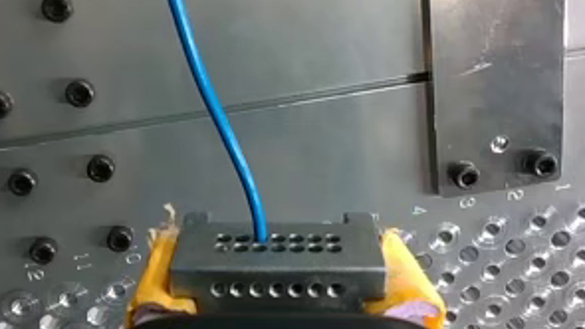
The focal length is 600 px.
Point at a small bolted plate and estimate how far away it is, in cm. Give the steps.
Location: (494, 56)
Opposite edges: (427, 56), (562, 56)
Apparent size = 562 - 427 = 135 px
Real size ≈ 5.0 cm
Depth = focal length * real size / apparent size = 600 * 5.0 / 135 = 22.2 cm
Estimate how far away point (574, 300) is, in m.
0.267
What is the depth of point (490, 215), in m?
0.250
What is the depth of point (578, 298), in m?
0.267
